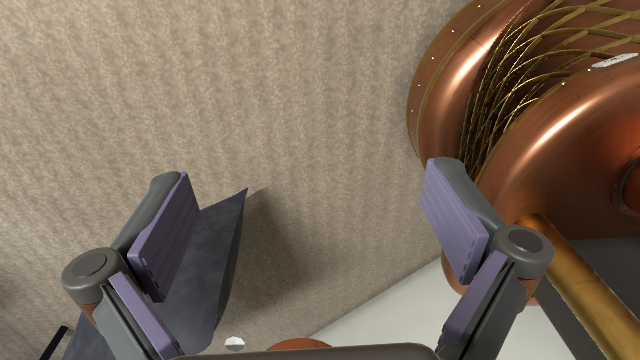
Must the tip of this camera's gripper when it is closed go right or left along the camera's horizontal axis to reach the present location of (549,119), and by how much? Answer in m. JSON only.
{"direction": "right", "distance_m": 0.319}

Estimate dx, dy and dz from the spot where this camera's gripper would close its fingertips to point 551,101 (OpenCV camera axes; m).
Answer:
(0.329, -0.113, 0.312)

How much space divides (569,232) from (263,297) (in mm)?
1090

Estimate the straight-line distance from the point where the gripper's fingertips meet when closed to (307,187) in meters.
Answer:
0.86

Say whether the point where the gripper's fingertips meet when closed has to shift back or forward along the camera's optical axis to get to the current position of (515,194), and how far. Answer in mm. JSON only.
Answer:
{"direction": "forward", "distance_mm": 349}

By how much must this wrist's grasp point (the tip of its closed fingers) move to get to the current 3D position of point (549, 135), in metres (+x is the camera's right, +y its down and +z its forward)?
(0.318, -0.064, 0.300)

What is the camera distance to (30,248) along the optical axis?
110.1 cm

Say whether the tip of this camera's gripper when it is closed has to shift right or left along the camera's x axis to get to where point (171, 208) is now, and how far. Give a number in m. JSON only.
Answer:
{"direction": "left", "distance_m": 0.048}

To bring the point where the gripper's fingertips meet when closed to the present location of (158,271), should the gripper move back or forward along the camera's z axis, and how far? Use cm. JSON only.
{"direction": "back", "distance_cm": 3.3}

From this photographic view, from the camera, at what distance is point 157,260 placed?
0.10 metres

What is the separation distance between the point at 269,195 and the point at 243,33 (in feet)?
1.55

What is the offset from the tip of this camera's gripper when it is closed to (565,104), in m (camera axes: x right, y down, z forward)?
(0.334, -0.104, 0.293)

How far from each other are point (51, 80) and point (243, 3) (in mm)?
512

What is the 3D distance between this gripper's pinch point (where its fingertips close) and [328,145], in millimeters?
783

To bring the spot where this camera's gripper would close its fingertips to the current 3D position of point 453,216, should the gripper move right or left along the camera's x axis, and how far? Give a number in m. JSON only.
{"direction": "right", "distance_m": 0.049}

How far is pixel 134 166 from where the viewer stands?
92.7 centimetres

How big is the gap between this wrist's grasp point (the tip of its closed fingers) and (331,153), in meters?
0.80

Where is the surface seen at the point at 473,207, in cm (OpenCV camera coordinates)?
(4.9, 0.9, 10.3)

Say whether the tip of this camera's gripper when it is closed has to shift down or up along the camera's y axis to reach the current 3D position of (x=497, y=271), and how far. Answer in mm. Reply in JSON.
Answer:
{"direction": "down", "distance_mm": 21}

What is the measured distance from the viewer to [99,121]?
843 millimetres
